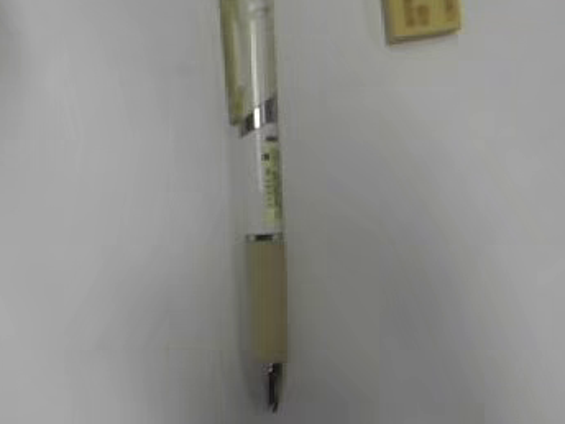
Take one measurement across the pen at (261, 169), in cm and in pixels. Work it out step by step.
Real span ~ 1.3 cm
Opposite edges: (238, 171), (279, 168)
Span in the image = sqrt((279 - 238)**2 + (171 - 168)**2) = 41 px
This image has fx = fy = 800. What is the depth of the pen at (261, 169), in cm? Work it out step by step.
Depth = focal length * real span / span in the image = 800 * 1.3 / 41 = 25.4 cm
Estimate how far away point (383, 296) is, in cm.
25.6
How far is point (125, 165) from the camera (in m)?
0.245
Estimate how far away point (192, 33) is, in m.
0.244
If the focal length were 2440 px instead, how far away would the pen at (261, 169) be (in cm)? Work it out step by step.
Depth = focal length * real span / span in the image = 2440 * 1.3 / 41 = 77.4 cm
